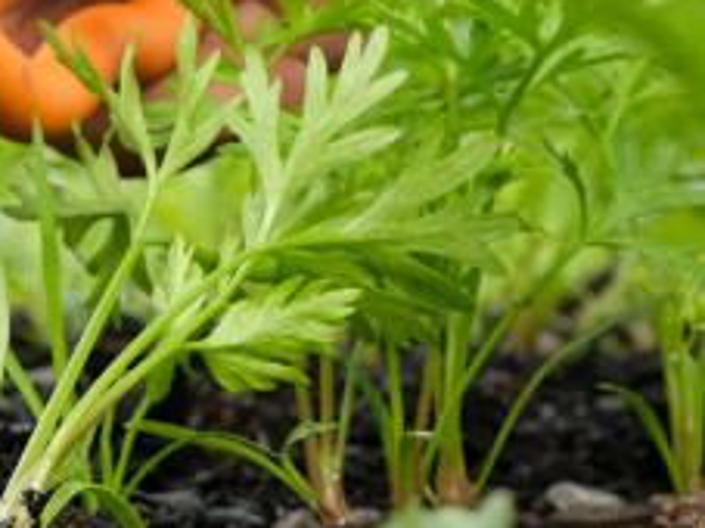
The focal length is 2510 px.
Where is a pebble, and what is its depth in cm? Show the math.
Location: (582, 498)
Edge pixels: (545, 495), (625, 504)
Size in pixels = √((625 - 545)² + (504 - 495)²) = 81 px
Physical size ≈ 1.5 cm
Depth = focal length × physical size / size in pixels = 2510 × 1.5 / 81 = 46.5 cm
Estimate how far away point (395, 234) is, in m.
0.36
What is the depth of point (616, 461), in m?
0.48
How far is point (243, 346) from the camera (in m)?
0.36
